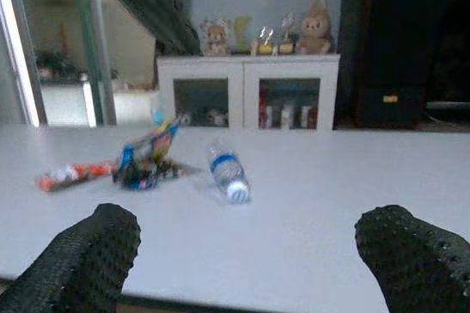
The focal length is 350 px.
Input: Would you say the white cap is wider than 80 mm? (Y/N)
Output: N
